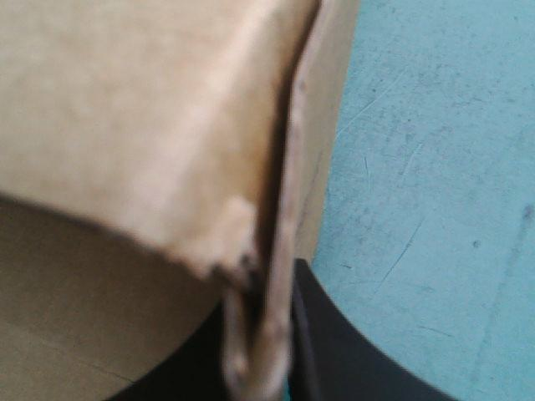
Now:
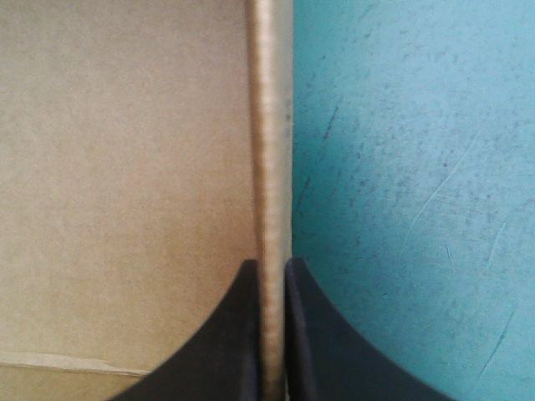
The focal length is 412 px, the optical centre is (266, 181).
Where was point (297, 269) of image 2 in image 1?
on the gripper
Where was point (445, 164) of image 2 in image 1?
[374, 90]
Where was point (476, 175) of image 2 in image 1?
[400, 101]
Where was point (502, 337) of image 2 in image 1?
[408, 245]
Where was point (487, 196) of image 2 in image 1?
[408, 120]
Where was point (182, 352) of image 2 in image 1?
on the gripper
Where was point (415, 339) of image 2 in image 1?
[322, 241]
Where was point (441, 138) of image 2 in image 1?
[374, 68]
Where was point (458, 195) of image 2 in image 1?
[382, 116]
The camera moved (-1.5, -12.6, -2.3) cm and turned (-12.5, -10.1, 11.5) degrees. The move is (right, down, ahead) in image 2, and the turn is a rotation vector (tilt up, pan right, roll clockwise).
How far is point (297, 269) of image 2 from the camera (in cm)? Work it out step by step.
Match in image 1: it moves with the camera, so can't triangulate
Depth by eye ~ 11.0 cm
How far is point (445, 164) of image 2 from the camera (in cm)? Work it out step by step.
Match in image 1: (374, 90)
Lens distortion: small
Corrected for the turn = (374, 90) rotated by (12.5, 10.1, -11.5) degrees = (435, -52)
Shift in y = -52 - 164 = -216 px
Pixels from centre = -52 - 181 = -233 px
Depth = (focal length * move down - pixels from centre * move ahead) / shift = (412 * (-12.6) - (-233) * (-2.3)) / (-216) = (-5191.2 - 535.9) / (-216) = -5727.1 / (-216) = 26.5 cm
